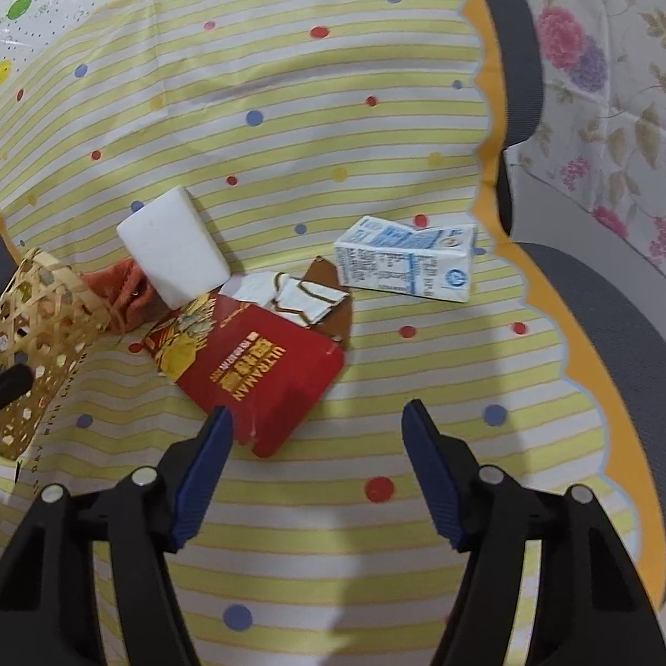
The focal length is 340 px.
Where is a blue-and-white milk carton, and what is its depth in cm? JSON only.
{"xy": [409, 261], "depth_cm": 23.2}
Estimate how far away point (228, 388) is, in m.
0.20
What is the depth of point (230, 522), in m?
0.15
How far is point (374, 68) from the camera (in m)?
0.21
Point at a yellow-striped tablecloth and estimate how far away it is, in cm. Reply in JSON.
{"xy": [317, 533], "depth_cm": 14.4}
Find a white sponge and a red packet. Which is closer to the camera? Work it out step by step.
White sponge: pixel (170, 250), depth ~ 27.2 cm
Red packet: pixel (257, 375), depth ~ 19.7 cm
Comparison: 19.7 < 27.2
Closer to the camera: red packet
